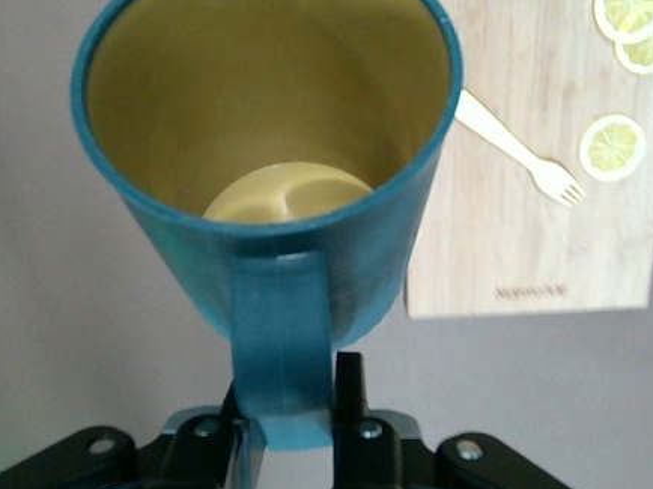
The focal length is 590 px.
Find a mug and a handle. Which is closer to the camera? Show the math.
Mug: pixel (265, 86), depth ≈ 17.9 cm
Handle: pixel (279, 292), depth ≈ 10.7 cm
Comparison: 10.7 < 17.9
Closer: handle
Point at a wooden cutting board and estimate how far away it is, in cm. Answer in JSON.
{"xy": [500, 249], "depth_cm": 55.6}
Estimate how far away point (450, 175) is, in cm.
53.0
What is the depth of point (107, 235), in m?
0.555
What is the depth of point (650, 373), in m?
0.614
